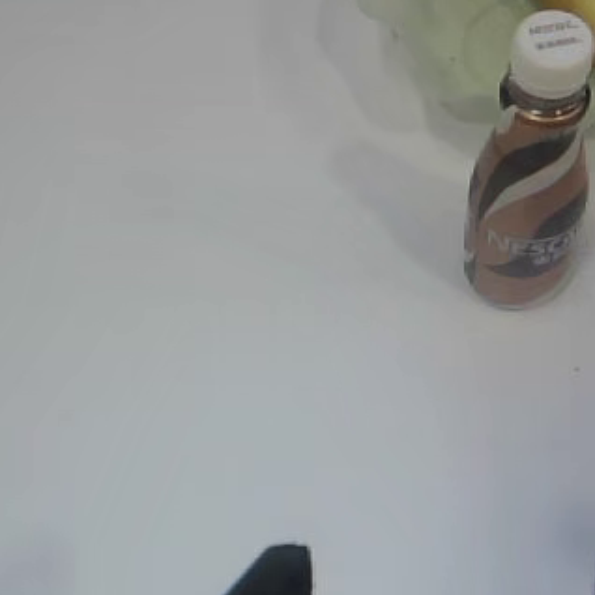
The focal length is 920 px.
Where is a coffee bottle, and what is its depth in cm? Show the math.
Location: (528, 195)
Endpoints: (481, 153), (583, 166)
Size in pixels = √((583 - 481)² + (166 - 153)²) = 103 px
Physical size ≈ 4.5 cm
Distance = focal length · physical size / size in pixels = 920 · 4.5 / 103 = 40.2 cm
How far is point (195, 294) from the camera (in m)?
0.49
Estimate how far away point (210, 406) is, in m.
0.46
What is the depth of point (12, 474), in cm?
44.2
